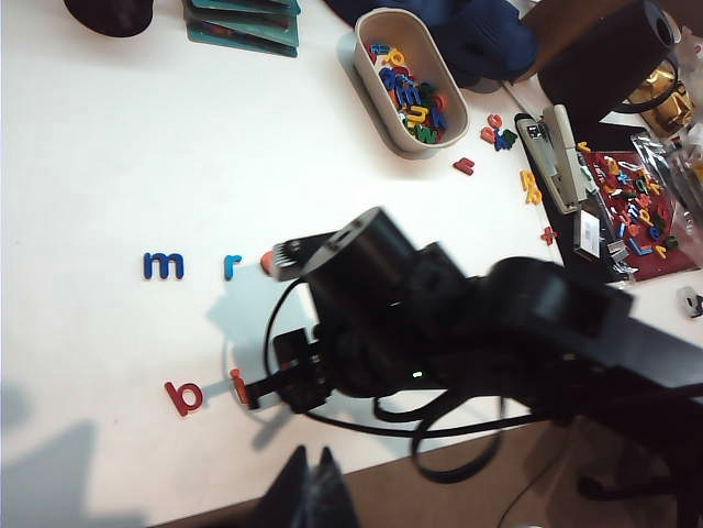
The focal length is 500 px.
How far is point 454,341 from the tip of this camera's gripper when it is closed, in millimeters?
167

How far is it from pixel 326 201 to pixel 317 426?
243 mm

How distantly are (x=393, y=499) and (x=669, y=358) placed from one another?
1.204 m

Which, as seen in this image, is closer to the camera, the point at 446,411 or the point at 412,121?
the point at 446,411

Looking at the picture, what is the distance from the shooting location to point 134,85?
504 mm

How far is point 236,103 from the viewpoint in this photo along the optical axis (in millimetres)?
553

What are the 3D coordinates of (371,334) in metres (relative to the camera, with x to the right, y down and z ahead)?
(0.006, 0.038, 0.273)

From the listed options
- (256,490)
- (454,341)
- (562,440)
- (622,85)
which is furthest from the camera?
(562,440)

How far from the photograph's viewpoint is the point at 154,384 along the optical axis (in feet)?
1.387

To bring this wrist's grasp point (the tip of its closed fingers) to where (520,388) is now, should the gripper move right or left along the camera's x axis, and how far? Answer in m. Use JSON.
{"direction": "right", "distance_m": 0.081}

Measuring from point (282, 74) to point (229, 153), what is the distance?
13.7 centimetres

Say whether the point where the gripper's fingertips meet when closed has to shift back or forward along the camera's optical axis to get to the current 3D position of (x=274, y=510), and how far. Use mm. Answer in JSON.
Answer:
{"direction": "back", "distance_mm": 17}

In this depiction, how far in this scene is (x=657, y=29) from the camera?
2.452ft

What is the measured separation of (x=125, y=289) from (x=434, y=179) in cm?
39.7

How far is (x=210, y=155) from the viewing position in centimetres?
51.7

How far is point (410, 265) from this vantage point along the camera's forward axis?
0.870 feet

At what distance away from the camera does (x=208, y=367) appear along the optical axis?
44.7 cm

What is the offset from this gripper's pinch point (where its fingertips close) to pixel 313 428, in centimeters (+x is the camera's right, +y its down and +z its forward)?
(-3.6, 11.6, 37.8)

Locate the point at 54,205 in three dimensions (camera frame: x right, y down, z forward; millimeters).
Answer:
(-265, -52, 433)

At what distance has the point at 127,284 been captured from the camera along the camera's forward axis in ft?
1.441

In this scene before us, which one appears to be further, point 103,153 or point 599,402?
point 103,153

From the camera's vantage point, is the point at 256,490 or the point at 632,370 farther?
the point at 256,490

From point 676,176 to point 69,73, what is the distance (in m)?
0.960

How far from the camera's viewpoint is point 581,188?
732 mm

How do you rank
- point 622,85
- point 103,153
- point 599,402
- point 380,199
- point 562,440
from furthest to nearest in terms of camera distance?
point 562,440 → point 622,85 → point 380,199 → point 103,153 → point 599,402

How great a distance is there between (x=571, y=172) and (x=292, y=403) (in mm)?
560

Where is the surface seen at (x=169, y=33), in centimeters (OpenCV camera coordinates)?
(-20.7, -25.1, 54.3)
